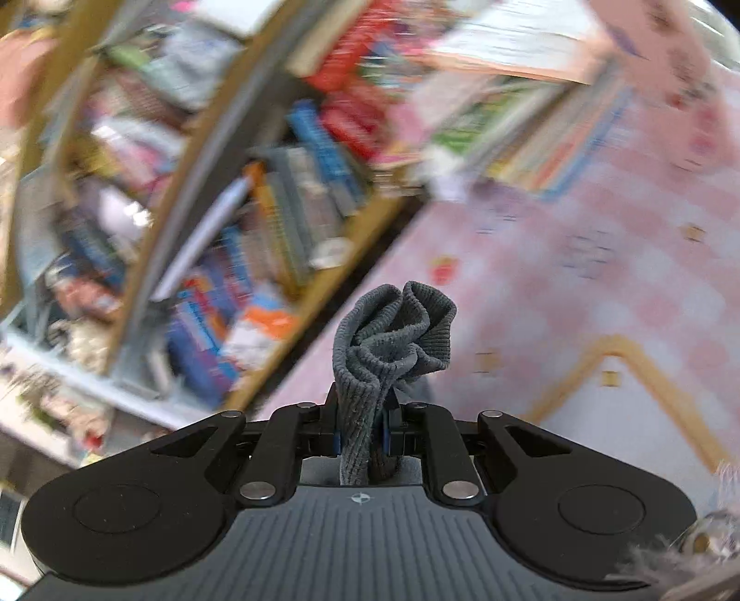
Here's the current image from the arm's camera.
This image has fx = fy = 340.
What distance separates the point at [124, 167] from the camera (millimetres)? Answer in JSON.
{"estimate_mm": 432}

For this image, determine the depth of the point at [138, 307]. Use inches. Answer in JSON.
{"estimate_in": 24.5}

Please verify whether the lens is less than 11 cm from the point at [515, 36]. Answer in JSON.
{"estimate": false}

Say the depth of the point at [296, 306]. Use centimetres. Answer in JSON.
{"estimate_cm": 60.1}

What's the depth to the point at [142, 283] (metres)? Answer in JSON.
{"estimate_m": 0.582}

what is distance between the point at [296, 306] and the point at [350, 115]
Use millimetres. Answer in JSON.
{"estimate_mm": 335}

